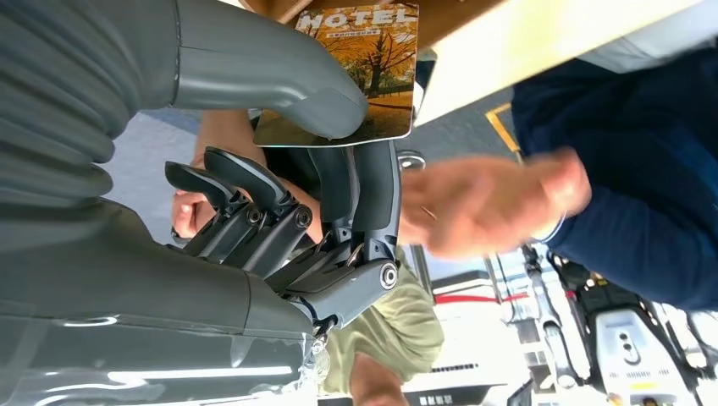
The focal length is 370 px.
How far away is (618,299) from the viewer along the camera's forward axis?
1.58m

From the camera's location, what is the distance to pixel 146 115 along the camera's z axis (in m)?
1.48

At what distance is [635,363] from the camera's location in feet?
4.76

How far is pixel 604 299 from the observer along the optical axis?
5.293 feet
